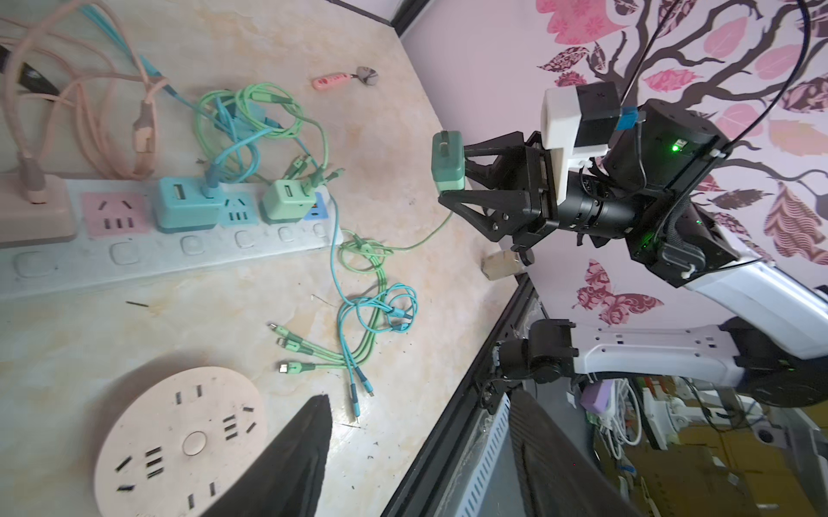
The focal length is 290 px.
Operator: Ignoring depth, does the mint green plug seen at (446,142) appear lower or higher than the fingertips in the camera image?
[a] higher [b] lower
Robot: a
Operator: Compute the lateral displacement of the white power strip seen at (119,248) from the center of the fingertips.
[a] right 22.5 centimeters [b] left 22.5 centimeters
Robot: b
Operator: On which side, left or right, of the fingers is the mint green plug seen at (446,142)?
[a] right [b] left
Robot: a
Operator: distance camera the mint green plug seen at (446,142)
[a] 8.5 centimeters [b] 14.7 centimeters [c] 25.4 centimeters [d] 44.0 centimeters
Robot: c
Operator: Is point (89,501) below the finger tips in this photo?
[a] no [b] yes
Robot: b
